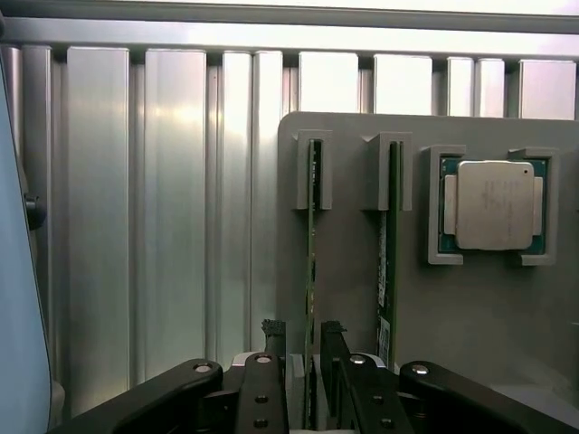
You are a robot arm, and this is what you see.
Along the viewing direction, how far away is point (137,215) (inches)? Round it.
7 in.
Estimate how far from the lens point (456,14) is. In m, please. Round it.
0.19 m.
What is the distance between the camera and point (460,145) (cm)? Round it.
18 cm.
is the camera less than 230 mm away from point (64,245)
Yes.
